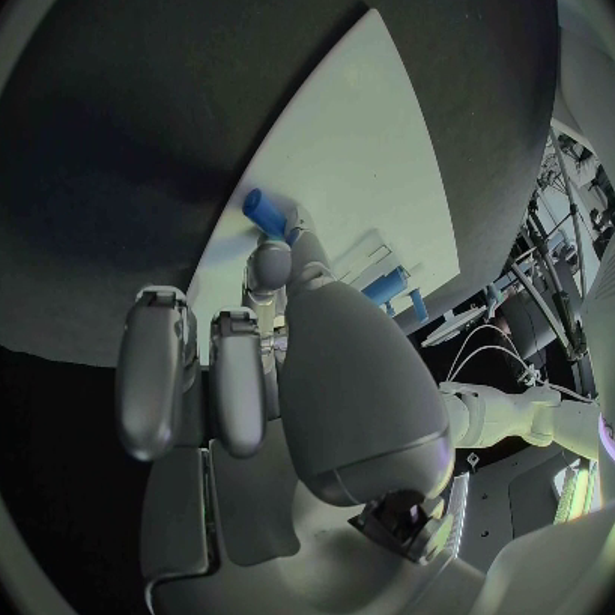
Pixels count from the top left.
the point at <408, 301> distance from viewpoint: 33.9 centimeters
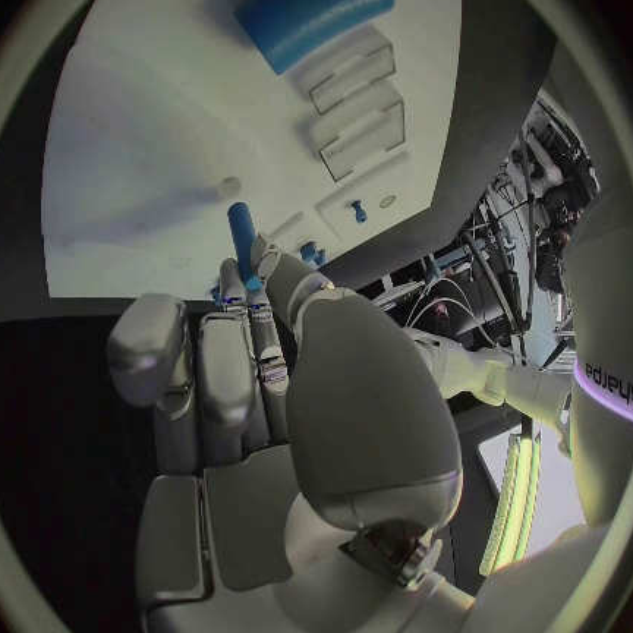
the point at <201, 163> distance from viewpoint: 10.8 centimeters
